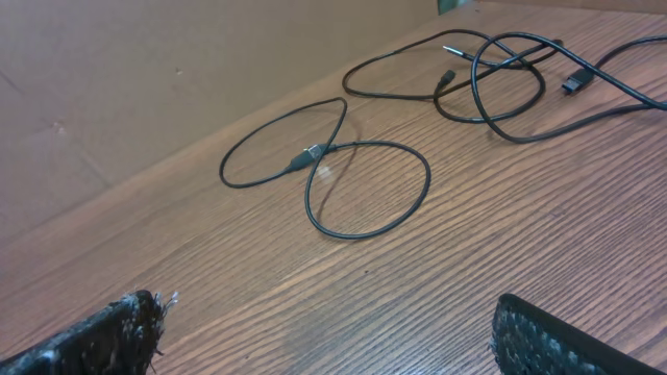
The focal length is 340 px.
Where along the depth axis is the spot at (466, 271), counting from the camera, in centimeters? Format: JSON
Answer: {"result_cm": 24.1}
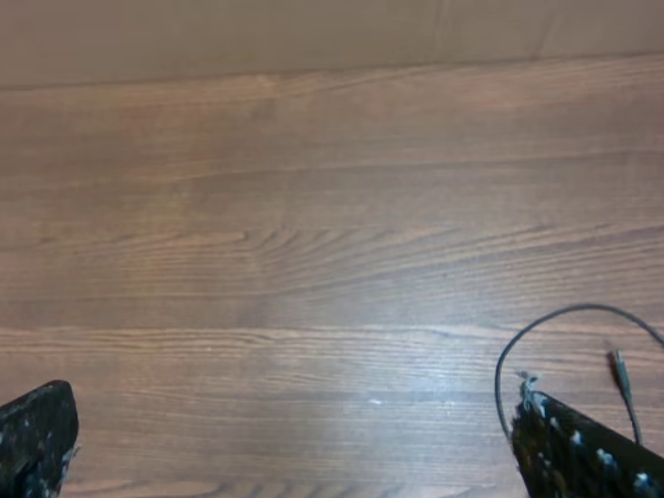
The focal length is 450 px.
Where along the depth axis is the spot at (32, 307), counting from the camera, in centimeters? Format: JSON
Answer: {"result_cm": 53.1}
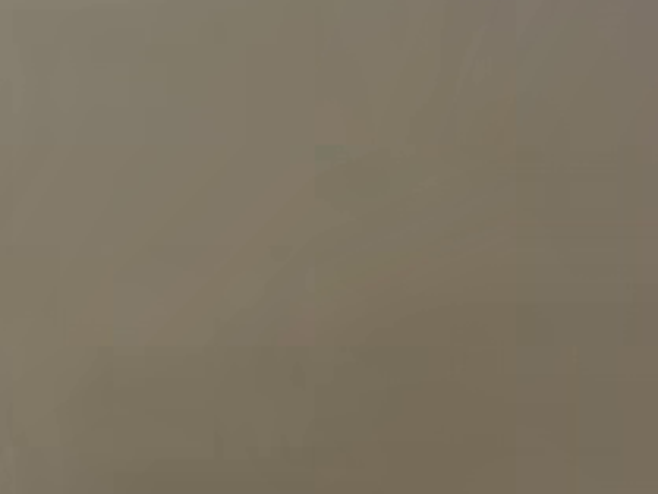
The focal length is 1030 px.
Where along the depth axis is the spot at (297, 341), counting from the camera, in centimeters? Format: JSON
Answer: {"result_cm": 51.0}
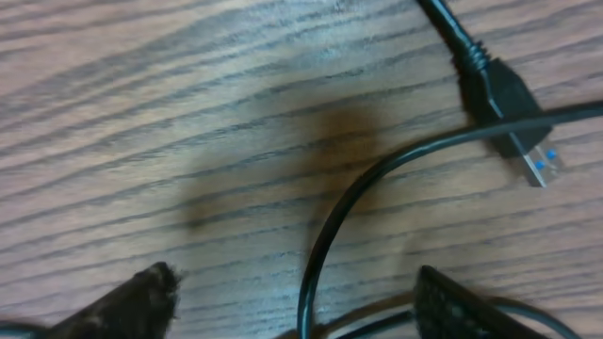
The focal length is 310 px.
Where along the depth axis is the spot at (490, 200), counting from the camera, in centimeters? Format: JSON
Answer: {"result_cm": 10.8}
